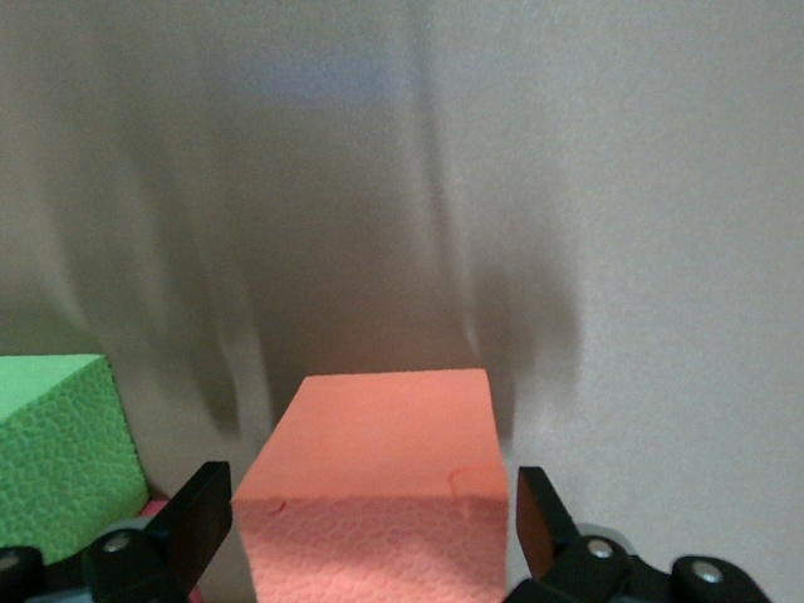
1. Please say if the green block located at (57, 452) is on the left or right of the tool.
Left.
